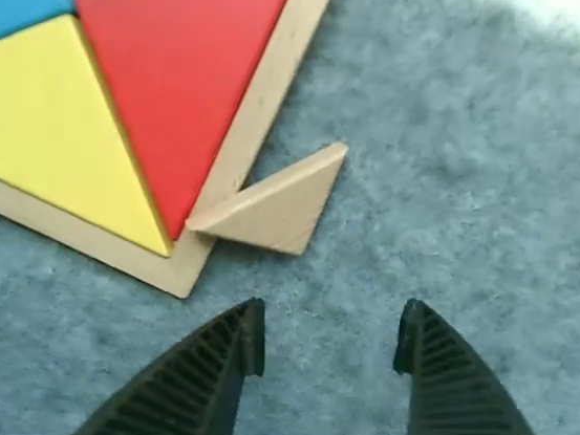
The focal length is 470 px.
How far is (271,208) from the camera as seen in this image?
0.425 feet

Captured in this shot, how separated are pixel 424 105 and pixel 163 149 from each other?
0.074m

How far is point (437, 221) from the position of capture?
0.461 ft

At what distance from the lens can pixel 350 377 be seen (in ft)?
0.495

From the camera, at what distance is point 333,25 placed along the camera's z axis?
0.430ft

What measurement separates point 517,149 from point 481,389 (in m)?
0.075

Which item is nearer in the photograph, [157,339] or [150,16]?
[150,16]

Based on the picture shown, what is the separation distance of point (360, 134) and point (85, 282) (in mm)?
94

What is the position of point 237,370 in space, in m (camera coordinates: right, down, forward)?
(-0.012, 0.035, 0.108)

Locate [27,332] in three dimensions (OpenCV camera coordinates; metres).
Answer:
(-0.083, 0.036, 0.150)

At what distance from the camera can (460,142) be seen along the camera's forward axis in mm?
136

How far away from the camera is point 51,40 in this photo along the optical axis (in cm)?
12.5

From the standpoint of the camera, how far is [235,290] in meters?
0.146

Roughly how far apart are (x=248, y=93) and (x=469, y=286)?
0.286 feet

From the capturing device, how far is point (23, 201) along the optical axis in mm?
133

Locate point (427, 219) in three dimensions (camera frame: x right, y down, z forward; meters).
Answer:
(0.041, 0.001, 0.140)

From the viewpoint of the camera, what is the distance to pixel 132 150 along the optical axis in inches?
5.12

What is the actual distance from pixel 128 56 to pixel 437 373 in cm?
10.7

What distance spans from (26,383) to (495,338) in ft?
0.493

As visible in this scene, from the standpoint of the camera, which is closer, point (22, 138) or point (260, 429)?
point (22, 138)
